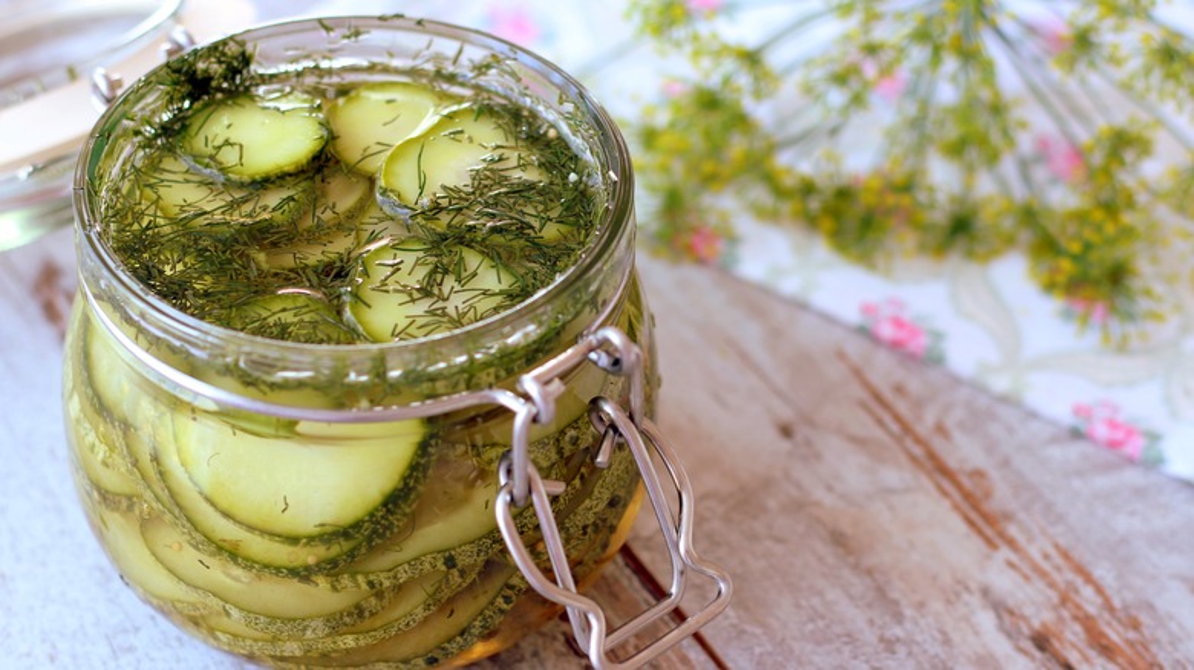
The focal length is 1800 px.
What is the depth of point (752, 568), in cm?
37.1
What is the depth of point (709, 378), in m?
0.419
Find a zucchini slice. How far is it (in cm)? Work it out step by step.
Pixel: (355, 634)
Endpoints: (221, 646), (475, 575)
Apparent span = √((475 − 221)² + (646 − 575)²) = 264 px
Actual span ≈ 4.4 cm
Depth = focal length × actual span ÷ apparent span = 1800 × 4.4 ÷ 264 = 30.0 cm
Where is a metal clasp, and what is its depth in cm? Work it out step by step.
Pixel: (643, 456)
Endpoints: (570, 349), (643, 661)
Apparent span = √((643 − 570)² + (661 − 349)²) = 320 px
Actual span ≈ 5.3 cm
Depth = focal length × actual span ÷ apparent span = 1800 × 5.3 ÷ 320 = 29.8 cm
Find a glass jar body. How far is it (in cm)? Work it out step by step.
Pixel: (355, 563)
Endpoints: (75, 481), (617, 545)
Apparent span = √((617 − 75)² + (545 − 481)²) = 546 px
Actual span ≈ 9.2 cm
Depth = focal length × actual span ÷ apparent span = 1800 × 9.2 ÷ 546 = 30.3 cm
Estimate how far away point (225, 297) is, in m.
0.299
